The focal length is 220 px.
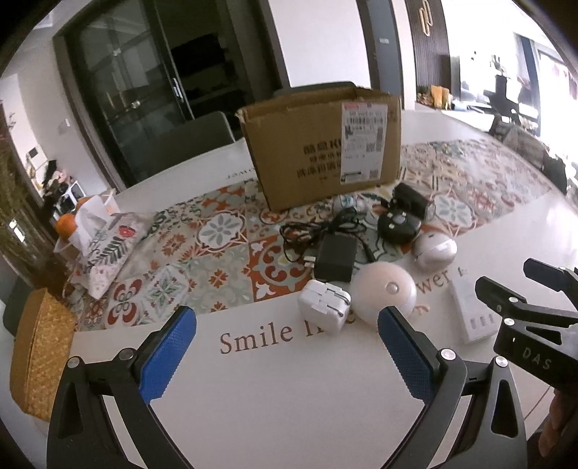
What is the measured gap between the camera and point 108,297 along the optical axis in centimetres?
30.4

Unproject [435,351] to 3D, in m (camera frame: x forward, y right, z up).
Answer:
(0.064, 0.057, -0.041)

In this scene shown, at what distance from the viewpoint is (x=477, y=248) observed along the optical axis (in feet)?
0.73

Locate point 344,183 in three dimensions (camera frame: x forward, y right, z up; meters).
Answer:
(0.329, 0.090, 0.097)

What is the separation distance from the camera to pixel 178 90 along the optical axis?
1.12 meters

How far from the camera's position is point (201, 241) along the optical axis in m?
0.35

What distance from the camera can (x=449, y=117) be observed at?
0.58 meters

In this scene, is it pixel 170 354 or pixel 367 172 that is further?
pixel 367 172

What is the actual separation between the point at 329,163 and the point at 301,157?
0.04 metres

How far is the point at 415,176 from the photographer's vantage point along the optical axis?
0.35 metres

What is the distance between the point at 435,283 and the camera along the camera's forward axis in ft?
0.69

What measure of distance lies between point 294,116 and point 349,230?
0.531 ft

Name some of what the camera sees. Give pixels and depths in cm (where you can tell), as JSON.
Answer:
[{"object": "round white lamp", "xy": [384, 291], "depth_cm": 18.9}, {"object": "white plug adapter", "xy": [324, 304], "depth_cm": 18.3}, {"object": "black power adapter", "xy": [336, 258], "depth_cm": 23.4}, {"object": "floral tissue cover", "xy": [105, 245], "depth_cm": 31.6}, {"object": "patterned table runner", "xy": [217, 245], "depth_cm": 33.0}, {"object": "woven basket", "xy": [36, 357]}]

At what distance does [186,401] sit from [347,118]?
1.296ft

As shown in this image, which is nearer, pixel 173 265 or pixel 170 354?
pixel 170 354

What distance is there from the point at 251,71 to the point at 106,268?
160.3 centimetres

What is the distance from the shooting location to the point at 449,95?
159.5 cm

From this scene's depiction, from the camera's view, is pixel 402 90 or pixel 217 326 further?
pixel 402 90
